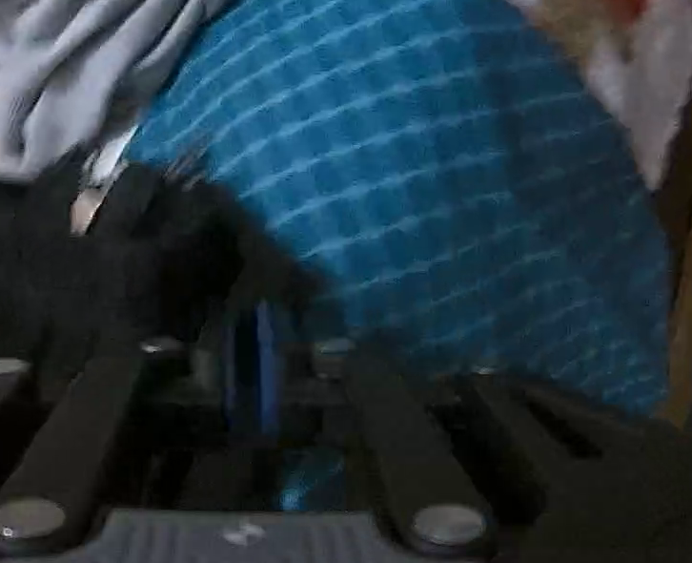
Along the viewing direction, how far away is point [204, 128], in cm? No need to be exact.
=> Close to 22 centimetres.
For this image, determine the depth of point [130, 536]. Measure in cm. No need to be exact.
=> Maybe 6 centimetres.
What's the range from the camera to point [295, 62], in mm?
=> Looks like 211 millimetres.
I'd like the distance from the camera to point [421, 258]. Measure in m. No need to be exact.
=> The depth is 0.20 metres.
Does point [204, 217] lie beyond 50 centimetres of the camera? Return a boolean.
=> false
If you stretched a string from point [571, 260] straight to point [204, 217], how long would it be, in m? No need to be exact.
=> Straight line: 0.13 metres.
